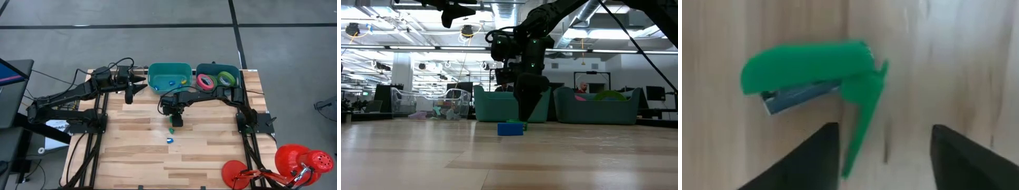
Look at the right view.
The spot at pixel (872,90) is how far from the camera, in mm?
99 mm

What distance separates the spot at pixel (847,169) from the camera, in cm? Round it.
12 cm

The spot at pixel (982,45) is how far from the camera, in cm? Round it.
11 cm

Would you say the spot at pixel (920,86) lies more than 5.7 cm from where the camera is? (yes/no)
Yes

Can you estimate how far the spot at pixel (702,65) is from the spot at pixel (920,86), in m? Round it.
0.07 m

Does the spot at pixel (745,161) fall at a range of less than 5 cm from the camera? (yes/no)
No

